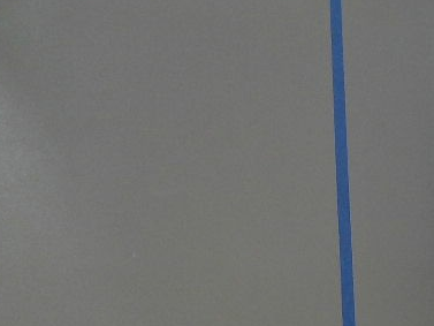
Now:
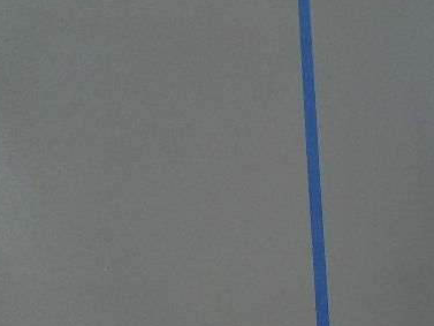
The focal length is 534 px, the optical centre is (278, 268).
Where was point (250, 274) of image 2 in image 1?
[277, 263]
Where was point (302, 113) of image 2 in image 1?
[331, 105]
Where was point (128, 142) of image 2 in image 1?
[159, 130]
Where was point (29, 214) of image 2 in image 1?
[60, 199]
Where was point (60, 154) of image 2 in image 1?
[92, 141]
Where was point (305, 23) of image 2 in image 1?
[336, 17]
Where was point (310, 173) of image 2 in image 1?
[338, 164]
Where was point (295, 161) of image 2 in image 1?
[323, 153]
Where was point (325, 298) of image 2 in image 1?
[351, 289]
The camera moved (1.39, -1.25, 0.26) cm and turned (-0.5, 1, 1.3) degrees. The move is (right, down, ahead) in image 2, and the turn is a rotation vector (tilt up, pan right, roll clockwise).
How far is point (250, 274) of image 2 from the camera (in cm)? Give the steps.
Same point in image 1: (277, 263)
Lens distortion: small
Without the rotation = (277, 263) rotated by (0.5, -1, -1.3) degrees = (268, 258)
Disparity in x = 268 - 250 = 18 px
Pixels from centre = 268 - 278 = -10 px
Depth = (focal length * move right - pixels from centre * move ahead) / disparity = (534 * 1.39 - (-10) * 0.26) / 18 = (742.26 - (-2.6)) / 18 = 744.86 / 18 = 41.4 cm
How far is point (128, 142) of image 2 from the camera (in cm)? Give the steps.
Same point in image 1: (159, 130)
Lens distortion: small
Without the rotation = (159, 130) rotated by (0.5, -1, -1.3) degrees = (146, 127)
Disparity in x = 146 - 128 = 18 px
Pixels from centre = 146 - 278 = -132 px
Depth = (focal length * move right - pixels from centre * move ahead) / disparity = (534 * 1.39 - (-132) * 0.26) / 18 = (742.26 - (-34.32)) / 18 = 776.58 / 18 = 43.1 cm
